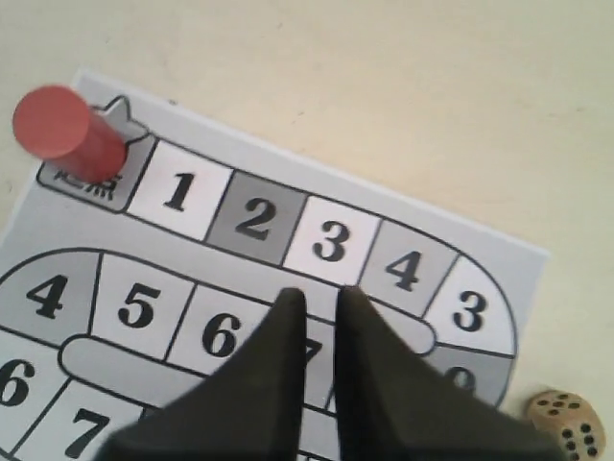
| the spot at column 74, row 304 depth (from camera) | 0.261 m |
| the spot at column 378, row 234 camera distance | 0.279 m |
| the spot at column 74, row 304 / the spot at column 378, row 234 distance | 0.174 m |
